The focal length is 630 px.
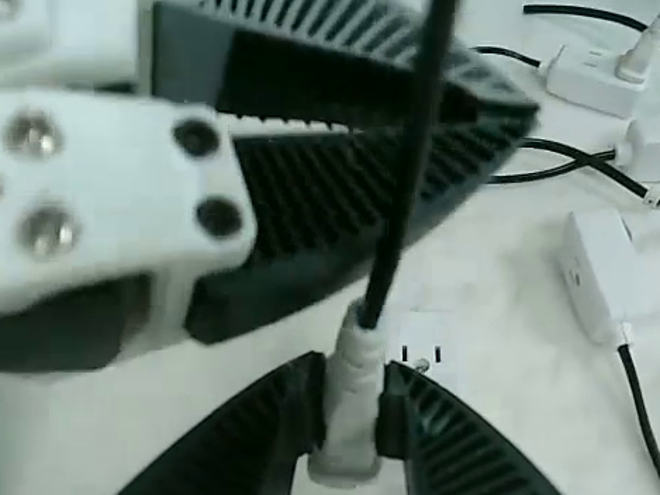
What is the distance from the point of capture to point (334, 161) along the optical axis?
90mm

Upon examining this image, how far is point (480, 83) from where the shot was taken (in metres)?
0.111

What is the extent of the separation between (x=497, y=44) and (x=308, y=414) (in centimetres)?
33.0

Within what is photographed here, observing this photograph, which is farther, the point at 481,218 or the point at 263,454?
the point at 481,218

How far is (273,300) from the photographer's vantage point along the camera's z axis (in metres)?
0.081

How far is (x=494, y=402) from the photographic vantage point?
0.770ft

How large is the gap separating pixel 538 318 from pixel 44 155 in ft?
0.742

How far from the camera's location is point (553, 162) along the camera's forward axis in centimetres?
32.0

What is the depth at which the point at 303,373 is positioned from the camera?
4.85 inches

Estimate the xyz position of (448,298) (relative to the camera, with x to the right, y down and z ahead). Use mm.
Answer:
(51, 22, 268)

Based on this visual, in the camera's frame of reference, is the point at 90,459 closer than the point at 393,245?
No

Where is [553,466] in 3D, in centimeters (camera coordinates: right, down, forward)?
(7.9, 7.8, 21.7)

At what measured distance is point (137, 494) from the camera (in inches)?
3.51

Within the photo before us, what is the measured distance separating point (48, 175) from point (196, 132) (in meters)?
0.019

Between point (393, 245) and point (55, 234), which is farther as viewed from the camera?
point (393, 245)

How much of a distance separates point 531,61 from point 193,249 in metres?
0.343

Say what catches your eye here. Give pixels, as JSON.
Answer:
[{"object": "thin black cord", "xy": [410, 156]}]

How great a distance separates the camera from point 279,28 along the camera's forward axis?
0.322 ft
